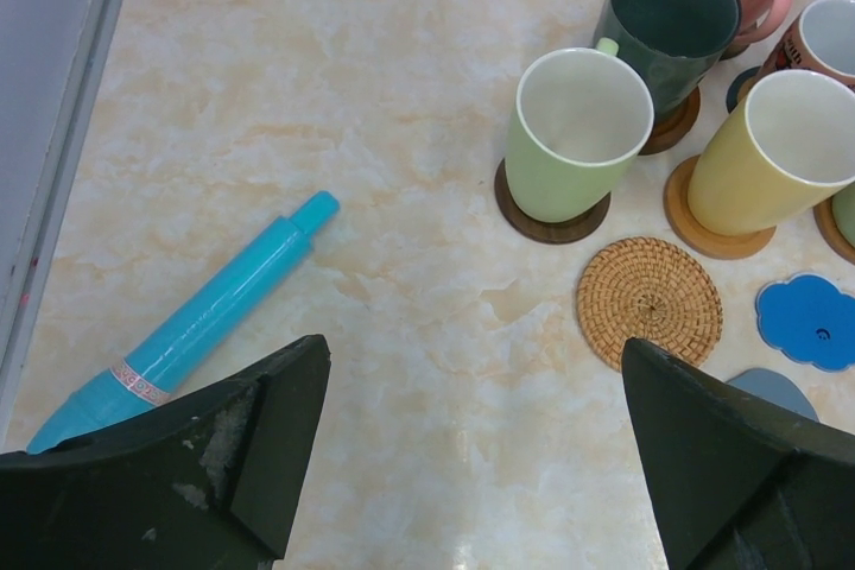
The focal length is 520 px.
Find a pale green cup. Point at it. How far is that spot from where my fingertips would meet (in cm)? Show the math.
Where the fingertips would meet: at (471, 352), depth ≈ 14.9 cm
Pale green cup: at (580, 127), depth ≈ 36.1 cm
Forward = object depth - fingertip depth = 36.1 - 14.9 = 21.2 cm
Right of the fingertips ≈ 7.6 cm
Down from the fingertips ≈ -13.0 cm
Distance = sqrt(forward^2 + right^2 + down^2) = sqrt(21.2^2 + 7.6^2 + (-13.0)^2) = 26.0 cm
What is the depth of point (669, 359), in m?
0.120
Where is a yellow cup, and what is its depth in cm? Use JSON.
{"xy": [800, 139], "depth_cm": 33.9}
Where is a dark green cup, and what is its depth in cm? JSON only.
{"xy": [675, 35], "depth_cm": 37.9}
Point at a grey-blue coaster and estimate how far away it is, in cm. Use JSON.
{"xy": [758, 380], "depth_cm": 36.4}
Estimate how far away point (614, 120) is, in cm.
32.9
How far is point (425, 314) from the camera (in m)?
0.365
